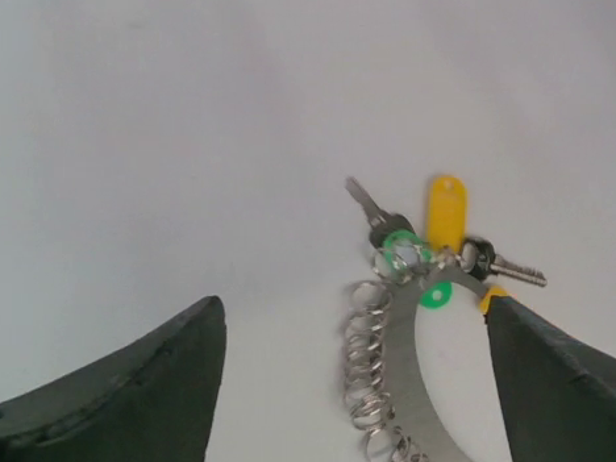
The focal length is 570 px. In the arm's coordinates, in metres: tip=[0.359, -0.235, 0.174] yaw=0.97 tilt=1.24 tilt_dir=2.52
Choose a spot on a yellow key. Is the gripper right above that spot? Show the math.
Yellow key: pixel (446, 224)
Going straight down, the gripper lands at: (340, 384)
Error right in the image ~ 0.061 m
Error up in the image ~ 0.090 m
Image right, in the arm's axes = (cos(yaw), sin(yaw)) = (cos(0.97), sin(0.97)) = (0.565, 0.825)
Image up, in the arm's axes = (-sin(yaw), cos(yaw)) = (-0.825, 0.565)
Move = error right * image right + error up * image up = 0.061 * (0.565, 0.825) + 0.090 * (-0.825, 0.565) = (-0.040, 0.101) m
Target = tip + move = (0.359, -0.235) + (-0.040, 0.101) = (0.319, -0.134) m
Distance to move = sqrt((-0.040)**2 + 0.101**2) = 0.109 m
Lined up (within 0.02 m)? 0.109 >= 0.02, so no
